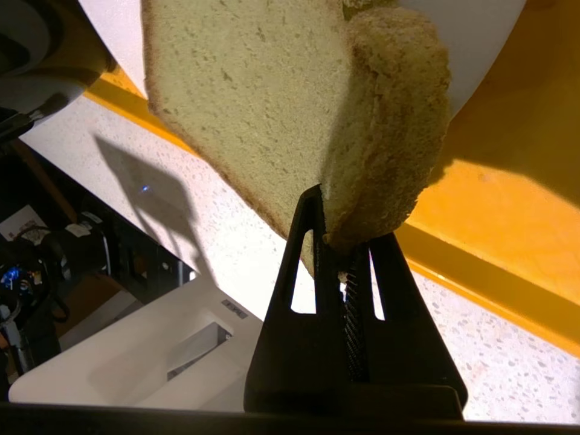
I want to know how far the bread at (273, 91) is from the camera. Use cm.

About 13.3 cm.

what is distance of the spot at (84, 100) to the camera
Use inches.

About 11.8 in.

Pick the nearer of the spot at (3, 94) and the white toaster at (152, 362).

The spot at (3, 94) sits closer.

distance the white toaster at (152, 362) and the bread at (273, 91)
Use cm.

The distance is about 35.2 cm.

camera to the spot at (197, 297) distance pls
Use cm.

Maybe 46.4 cm.

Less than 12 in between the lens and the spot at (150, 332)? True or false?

False

